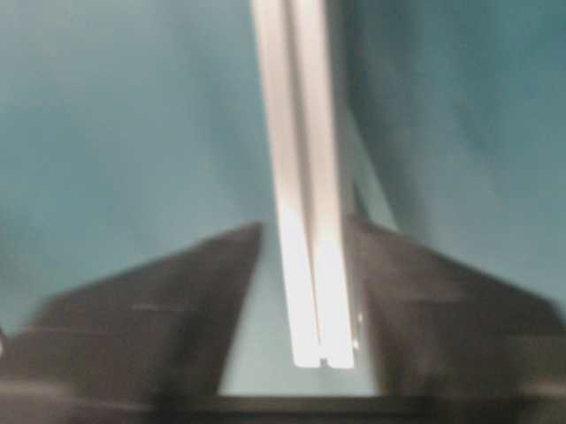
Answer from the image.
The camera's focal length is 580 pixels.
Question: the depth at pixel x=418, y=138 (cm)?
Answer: ~30.7 centimeters

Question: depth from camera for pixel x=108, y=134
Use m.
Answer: ~0.336 meters

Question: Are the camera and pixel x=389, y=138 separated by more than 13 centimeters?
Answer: yes

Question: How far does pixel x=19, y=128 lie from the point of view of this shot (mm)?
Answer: ~346 millimeters

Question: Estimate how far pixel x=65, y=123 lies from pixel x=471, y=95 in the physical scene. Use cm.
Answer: ~22.9 centimeters

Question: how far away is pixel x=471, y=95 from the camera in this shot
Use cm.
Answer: ~29.5 centimeters

